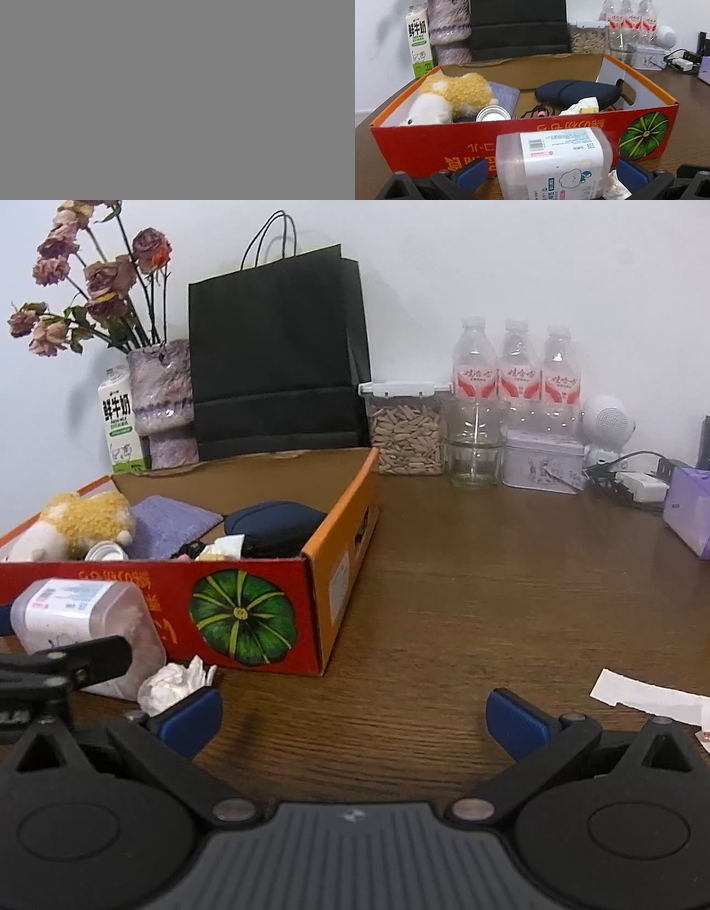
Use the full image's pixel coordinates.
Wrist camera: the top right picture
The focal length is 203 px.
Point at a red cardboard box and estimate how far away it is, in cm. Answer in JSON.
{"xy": [426, 150], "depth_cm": 16.6}
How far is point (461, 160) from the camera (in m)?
0.176
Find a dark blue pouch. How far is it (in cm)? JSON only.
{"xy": [576, 92], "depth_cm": 28.9}
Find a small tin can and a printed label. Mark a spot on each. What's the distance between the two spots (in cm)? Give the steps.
Small tin can: pixel (493, 114), depth: about 23.9 cm
Printed label: pixel (554, 169), depth: about 13.2 cm
Offset in the image plane: about 8.0 cm
Depth offset = 23.9 - 13.2 = 10.7 cm
Distance = sqrt(offset in the image plane^2 + depth offset^2) = sqrt(8.0^2 + 10.7^2) = 13.4 cm
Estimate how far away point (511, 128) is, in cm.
16.2
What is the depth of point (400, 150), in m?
0.163
